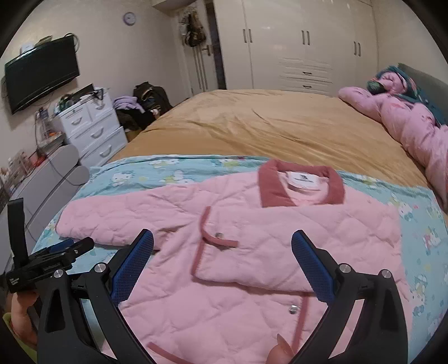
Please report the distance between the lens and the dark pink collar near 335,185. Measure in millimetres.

353

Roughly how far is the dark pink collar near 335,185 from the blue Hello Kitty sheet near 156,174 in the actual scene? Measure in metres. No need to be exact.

0.52

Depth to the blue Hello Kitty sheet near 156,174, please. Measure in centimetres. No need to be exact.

53

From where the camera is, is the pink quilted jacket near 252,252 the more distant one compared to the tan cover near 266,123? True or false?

false

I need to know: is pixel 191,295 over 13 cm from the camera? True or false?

true

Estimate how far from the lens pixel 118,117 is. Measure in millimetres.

1306

